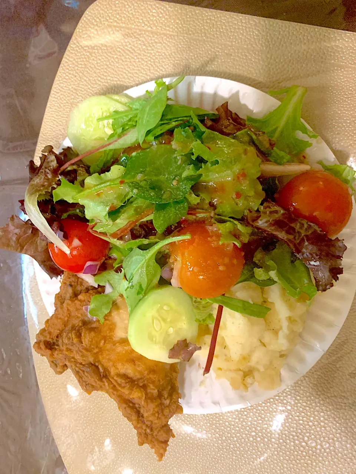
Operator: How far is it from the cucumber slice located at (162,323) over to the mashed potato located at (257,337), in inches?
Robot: 2.0
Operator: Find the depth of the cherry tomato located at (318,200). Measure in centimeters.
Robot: 21.1
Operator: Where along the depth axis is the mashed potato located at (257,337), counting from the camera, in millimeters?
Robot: 234
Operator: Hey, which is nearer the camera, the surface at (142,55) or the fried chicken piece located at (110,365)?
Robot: fried chicken piece located at (110,365)
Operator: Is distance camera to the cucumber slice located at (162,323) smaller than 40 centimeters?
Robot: yep
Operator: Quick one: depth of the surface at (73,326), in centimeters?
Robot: 24.6
